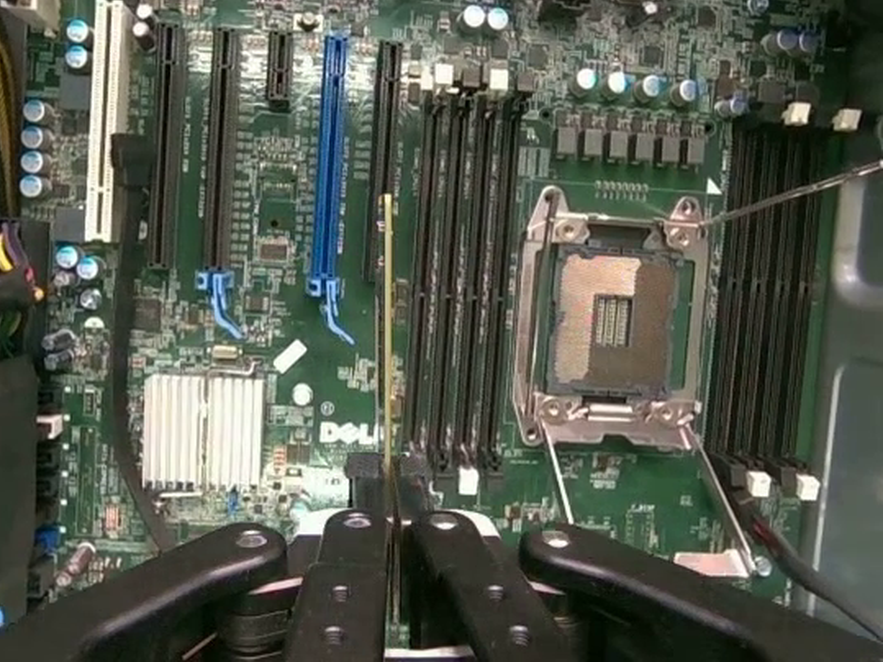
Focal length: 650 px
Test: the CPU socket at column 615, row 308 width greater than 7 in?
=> no
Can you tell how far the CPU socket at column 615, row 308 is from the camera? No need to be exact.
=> 0.26 m
